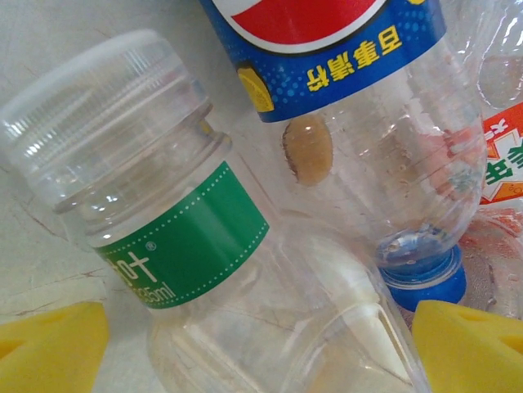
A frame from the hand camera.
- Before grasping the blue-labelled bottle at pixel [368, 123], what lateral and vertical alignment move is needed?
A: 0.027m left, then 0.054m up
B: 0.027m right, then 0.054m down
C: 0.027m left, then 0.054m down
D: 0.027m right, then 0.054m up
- D
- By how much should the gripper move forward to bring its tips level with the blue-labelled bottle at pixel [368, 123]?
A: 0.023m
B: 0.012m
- B
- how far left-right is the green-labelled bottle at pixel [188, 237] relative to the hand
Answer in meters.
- 0.014m left
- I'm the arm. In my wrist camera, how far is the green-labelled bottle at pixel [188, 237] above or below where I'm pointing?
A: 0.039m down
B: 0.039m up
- B
